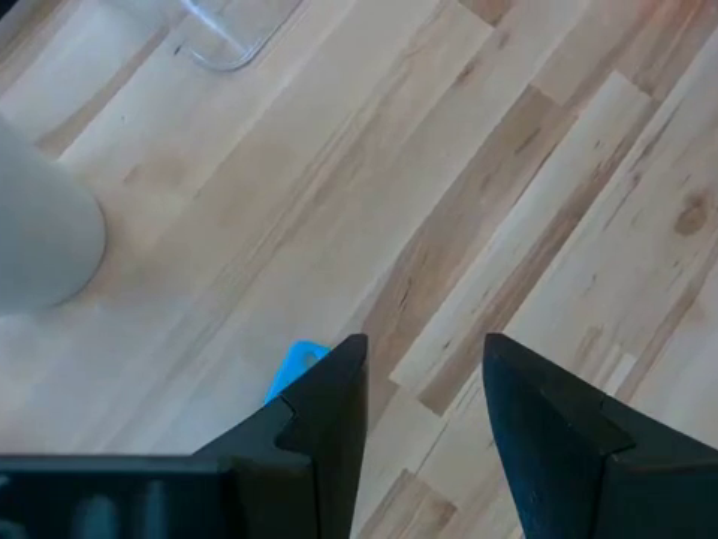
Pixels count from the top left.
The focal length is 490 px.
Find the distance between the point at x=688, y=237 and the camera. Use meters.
About 0.334m
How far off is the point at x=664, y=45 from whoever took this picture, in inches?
About 13.8in
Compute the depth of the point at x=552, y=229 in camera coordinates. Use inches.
About 13.2in
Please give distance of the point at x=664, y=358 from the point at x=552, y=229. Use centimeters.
About 11.9cm
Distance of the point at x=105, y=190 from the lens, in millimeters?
About 337mm
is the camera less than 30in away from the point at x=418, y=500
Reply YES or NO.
YES
